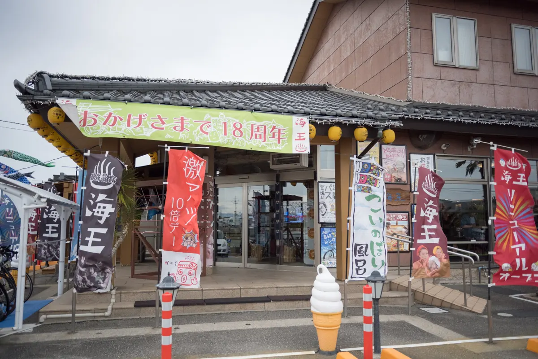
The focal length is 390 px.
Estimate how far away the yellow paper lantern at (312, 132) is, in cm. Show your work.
Opposite edges: (311, 123), (312, 139)
Physical size: about 30.6 cm
Size in pixels = sqrt((312 - 311)^2 + (139 - 123)^2) = 16 px
Depth = focal length * physical size / size in pixels = 390 * 30.6 / 16 = 745.9 cm
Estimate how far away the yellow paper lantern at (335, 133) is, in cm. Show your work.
Opposite edges: (334, 125), (334, 142)
Physical size: about 32.4 cm
Size in pixels = 142 - 125 = 17 px
Depth = focal length * physical size / size in pixels = 390 * 32.4 / 17 = 743.3 cm
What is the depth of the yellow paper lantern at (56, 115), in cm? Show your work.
Opposite edges: (47, 115), (65, 115)
Physical size: about 30.2 cm
Size in pixels = 65 - 47 = 18 px
Depth = focal length * physical size / size in pixels = 390 * 30.2 / 18 = 654.3 cm
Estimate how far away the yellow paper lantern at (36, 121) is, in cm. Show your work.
Opposite edges: (27, 121), (44, 121)
Physical size: about 31.1 cm
Size in pixels = 44 - 27 = 17 px
Depth = focal length * physical size / size in pixels = 390 * 31.1 / 17 = 713.5 cm
